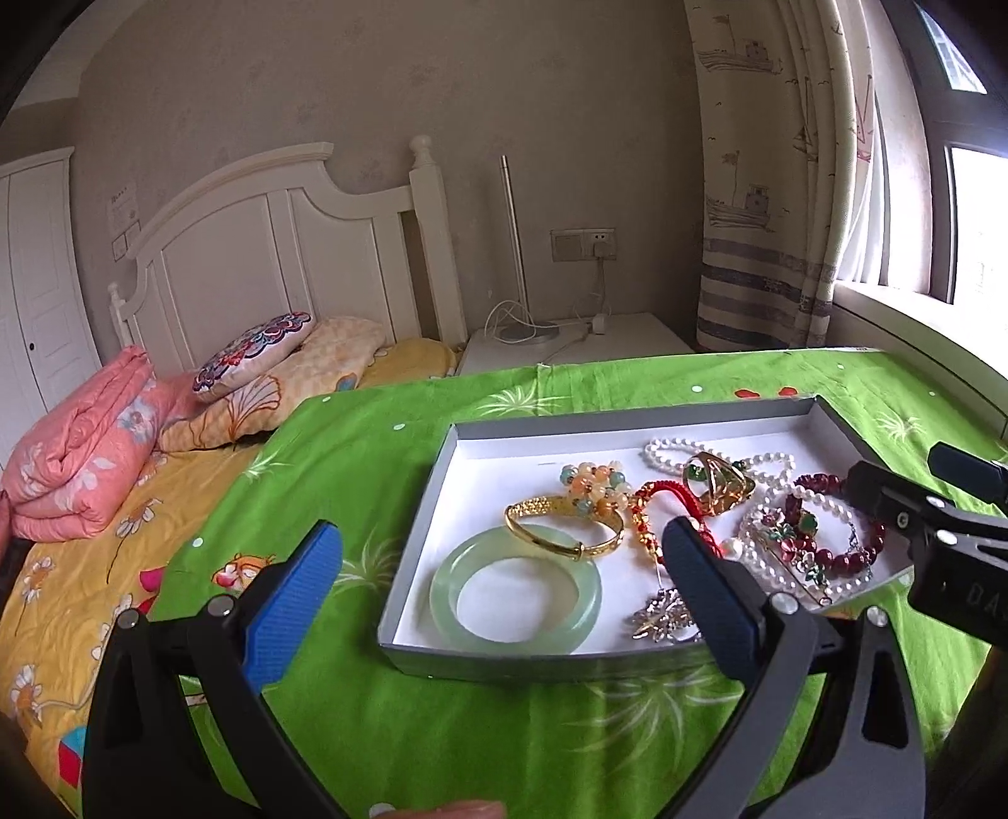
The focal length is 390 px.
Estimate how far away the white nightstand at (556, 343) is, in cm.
94.0
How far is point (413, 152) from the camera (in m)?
0.799
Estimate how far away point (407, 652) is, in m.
0.125
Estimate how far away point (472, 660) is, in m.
0.122
